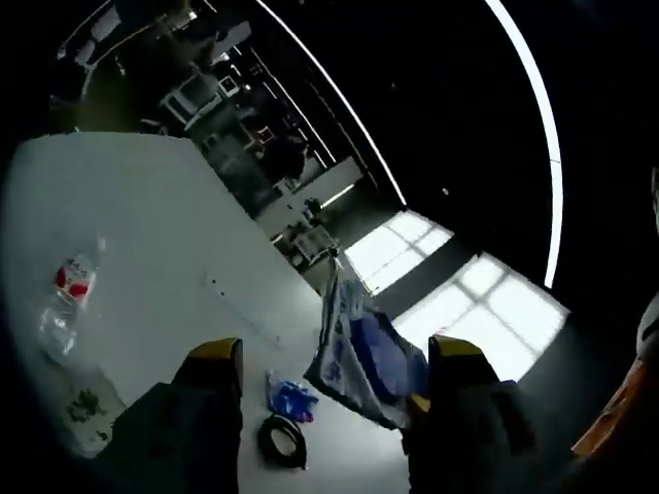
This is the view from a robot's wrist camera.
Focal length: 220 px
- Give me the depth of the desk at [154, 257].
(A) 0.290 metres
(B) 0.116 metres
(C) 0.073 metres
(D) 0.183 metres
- (A)
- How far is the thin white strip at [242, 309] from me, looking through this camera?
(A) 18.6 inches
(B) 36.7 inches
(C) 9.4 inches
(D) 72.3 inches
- (A)
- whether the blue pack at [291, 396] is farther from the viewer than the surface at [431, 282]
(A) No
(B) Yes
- (A)
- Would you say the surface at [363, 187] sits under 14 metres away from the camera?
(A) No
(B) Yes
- (B)
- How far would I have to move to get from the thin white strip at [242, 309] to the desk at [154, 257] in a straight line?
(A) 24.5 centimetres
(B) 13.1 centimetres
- (A)
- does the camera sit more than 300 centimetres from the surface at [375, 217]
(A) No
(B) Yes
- (B)
